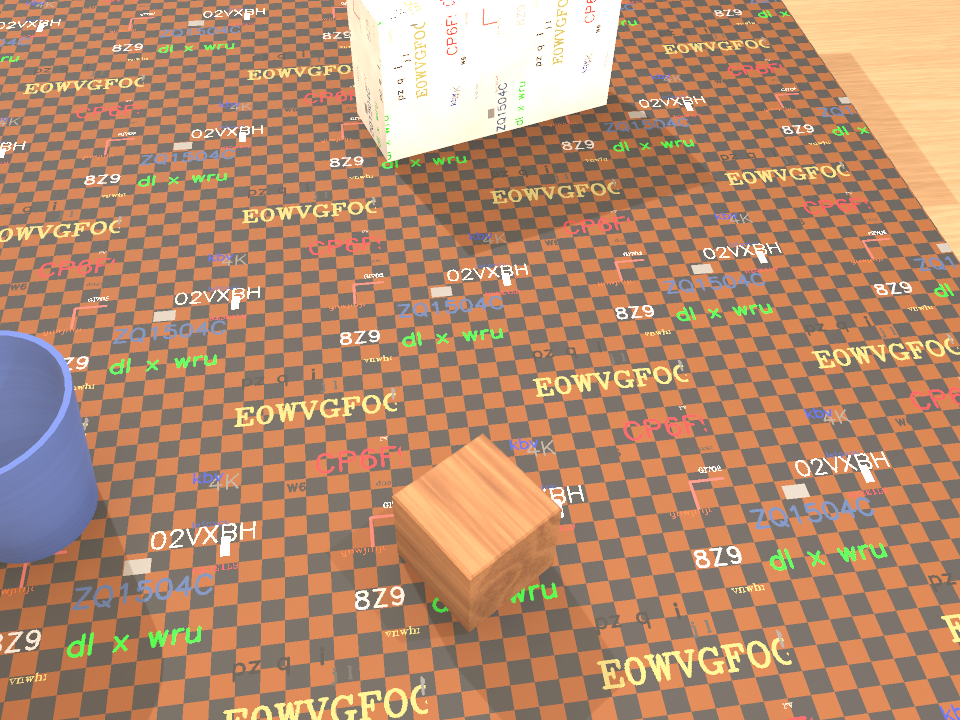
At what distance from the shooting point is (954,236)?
1791mm

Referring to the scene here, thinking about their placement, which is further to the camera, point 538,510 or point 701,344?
point 701,344

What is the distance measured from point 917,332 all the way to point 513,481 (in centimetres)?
28.6

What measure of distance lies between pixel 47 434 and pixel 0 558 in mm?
90

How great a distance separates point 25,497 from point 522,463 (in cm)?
23.2

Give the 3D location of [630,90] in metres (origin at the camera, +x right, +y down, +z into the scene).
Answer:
(0.114, -0.204, 0.699)

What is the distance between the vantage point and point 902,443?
0.49m

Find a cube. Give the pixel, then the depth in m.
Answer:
(476,530), 0.393 m

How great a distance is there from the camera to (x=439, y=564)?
400 mm

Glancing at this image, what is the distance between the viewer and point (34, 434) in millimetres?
460

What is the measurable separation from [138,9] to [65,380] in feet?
1.57

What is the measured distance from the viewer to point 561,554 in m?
0.45

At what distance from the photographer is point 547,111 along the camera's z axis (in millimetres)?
665

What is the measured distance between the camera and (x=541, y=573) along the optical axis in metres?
0.44

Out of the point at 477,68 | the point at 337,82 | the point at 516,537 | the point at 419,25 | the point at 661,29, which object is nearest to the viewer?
the point at 516,537

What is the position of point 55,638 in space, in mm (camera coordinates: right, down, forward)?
(-190, 125, 414)

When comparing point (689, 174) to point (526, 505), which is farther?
point (689, 174)

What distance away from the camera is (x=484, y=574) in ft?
1.27
